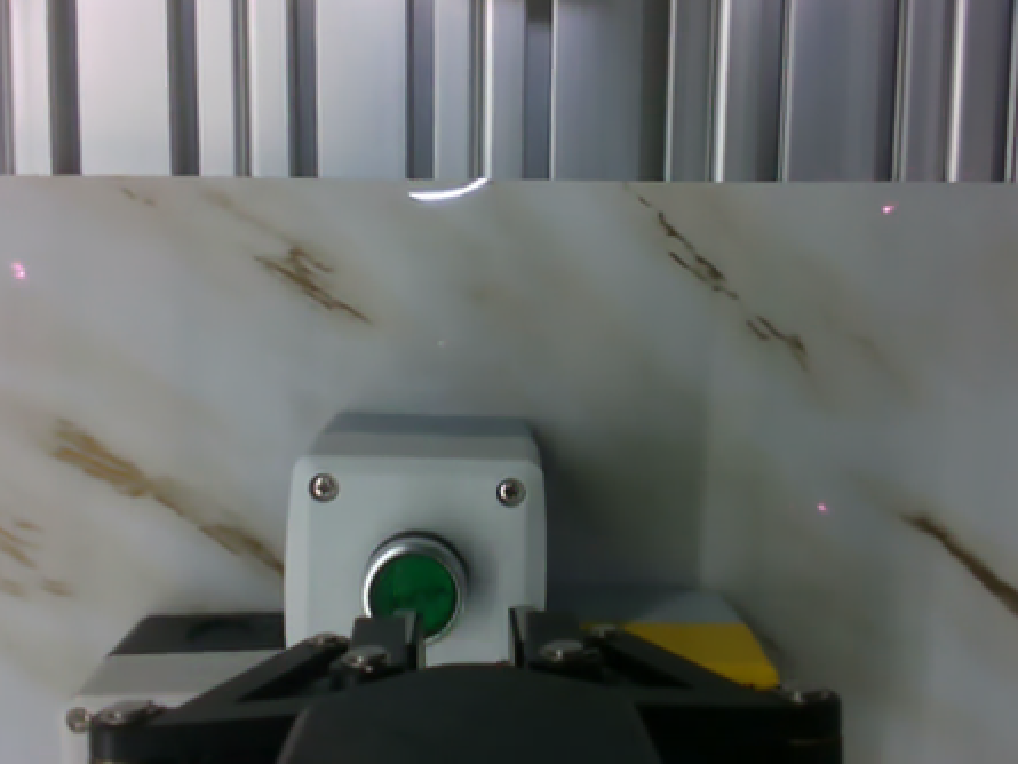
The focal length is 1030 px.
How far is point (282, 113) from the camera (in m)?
0.35
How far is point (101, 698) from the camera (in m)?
0.30
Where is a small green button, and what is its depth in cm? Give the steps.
Pixel: (415, 584)
Edge pixels: (375, 576), (457, 606)
Apparent size = sqrt((457 - 375)^2 + (606 - 576)^2) = 87 px
True size: about 2.4 cm
Depth = focal length * true size / apparent size = 1030 * 2.4 / 87 = 28.4 cm
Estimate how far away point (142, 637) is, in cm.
34.3
